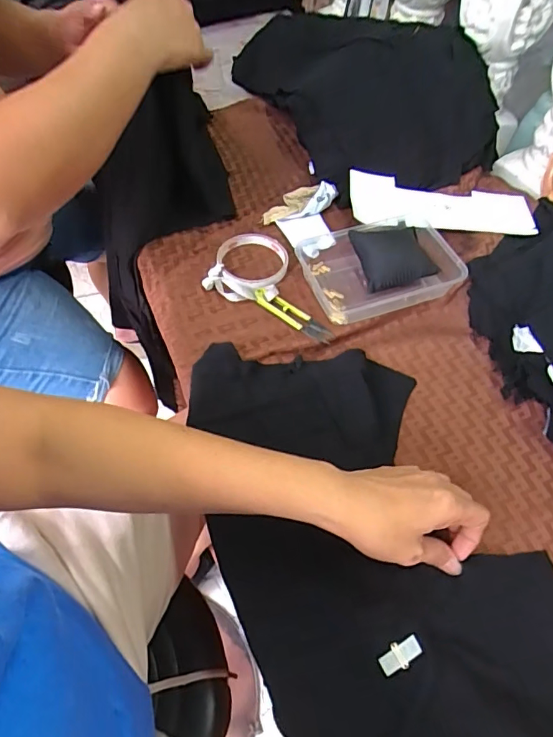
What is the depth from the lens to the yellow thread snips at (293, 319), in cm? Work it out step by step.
Edges: (254, 291), (330, 341)
Actual size parallel to the image plane ~ 10.2 cm
Size in the image = sqrt((330 - 254)**2 + (341 - 291)**2) = 91 px
Focal length ~ 480 px
Distance = focal length * actual size / size in the image = 480 * 10.2 / 91 = 53.8 cm
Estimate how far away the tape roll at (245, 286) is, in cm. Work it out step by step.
Edges: (208, 271), (287, 270)
Actual size parallel to the image plane ~ 9.4 cm
Size in the image = sqrt((287 - 208)**2 + (271 - 270)**2) = 79 px
Distance = focal length * actual size / size in the image = 480 * 9.4 / 79 = 57.1 cm
